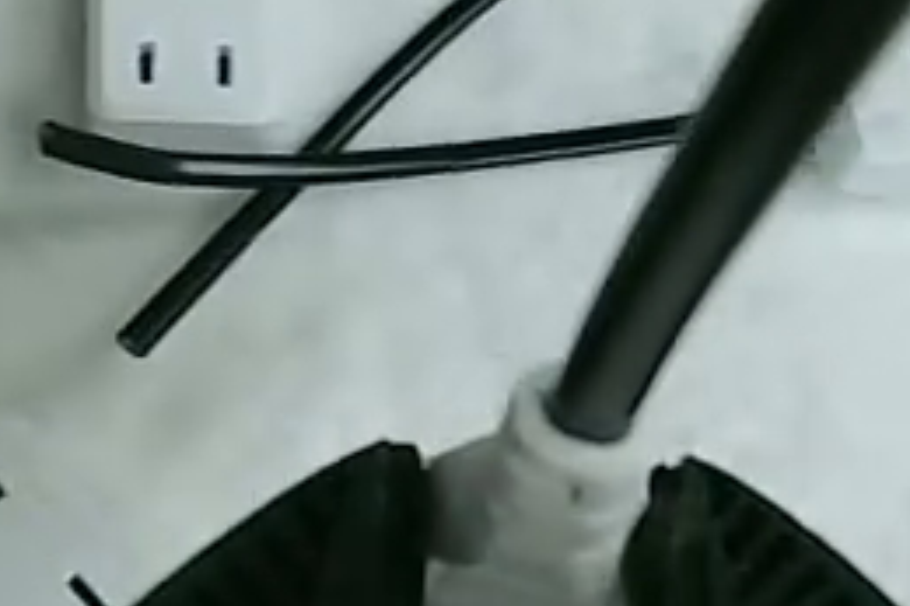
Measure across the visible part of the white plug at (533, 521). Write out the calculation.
Physical span ≈ 1.6 cm
Edge pixels: (435, 515), (631, 528)
Span in pixels = √((631 − 435)² + (528 − 515)²) = 196 px
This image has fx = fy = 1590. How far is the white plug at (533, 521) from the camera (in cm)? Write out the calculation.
Depth = focal length × physical span ÷ span in pixels = 1590 × 1.6 ÷ 196 = 13.0 cm
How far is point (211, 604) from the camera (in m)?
0.111
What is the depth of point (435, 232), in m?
0.270
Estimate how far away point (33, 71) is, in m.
0.267
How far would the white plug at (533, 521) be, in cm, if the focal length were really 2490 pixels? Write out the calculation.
Depth = focal length × physical span ÷ span in pixels = 2490 × 1.6 ÷ 196 = 20.3 cm
